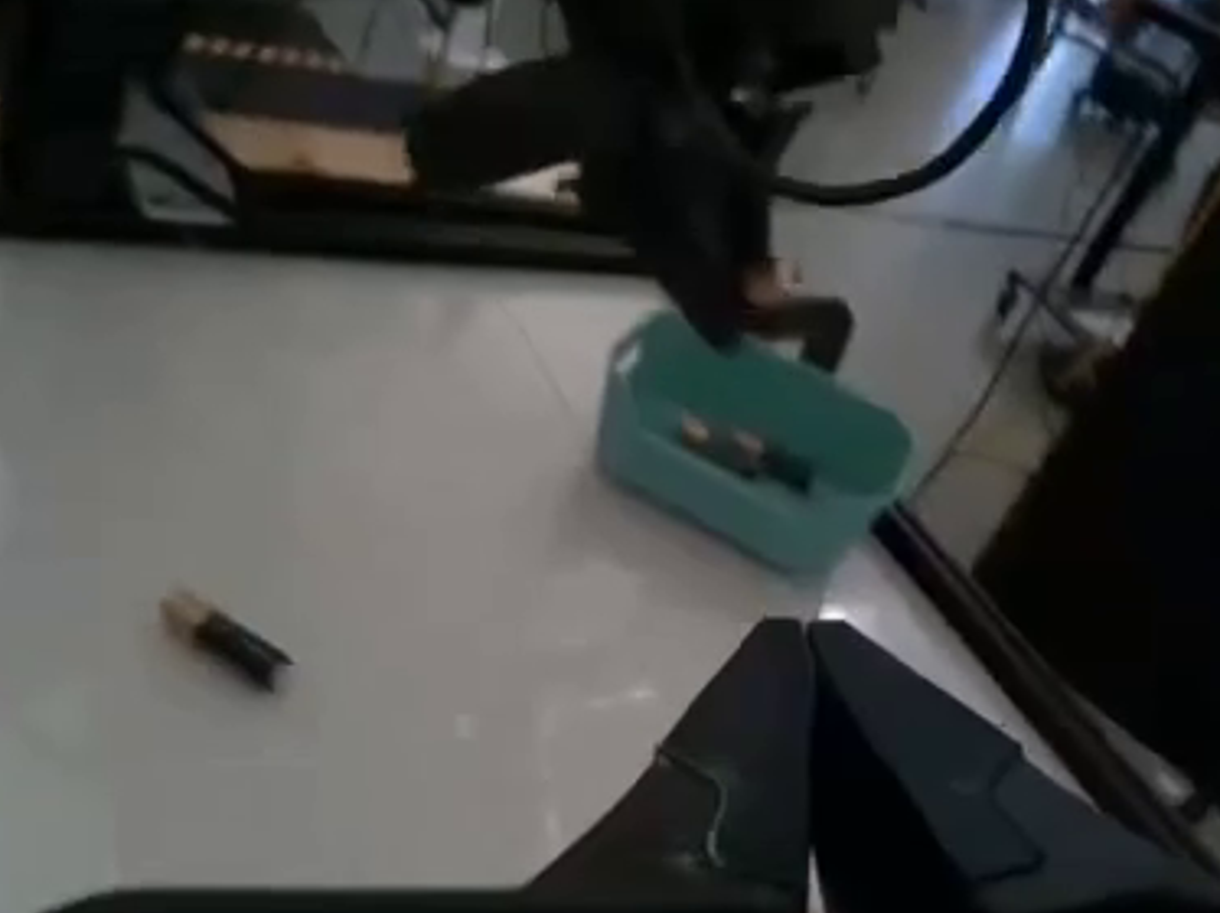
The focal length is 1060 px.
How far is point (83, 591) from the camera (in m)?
0.379
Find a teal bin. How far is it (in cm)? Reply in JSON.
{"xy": [748, 392], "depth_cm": 59.0}
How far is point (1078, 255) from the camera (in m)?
3.625
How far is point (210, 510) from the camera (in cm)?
43.1
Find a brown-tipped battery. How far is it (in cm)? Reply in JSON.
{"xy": [207, 627], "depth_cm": 37.0}
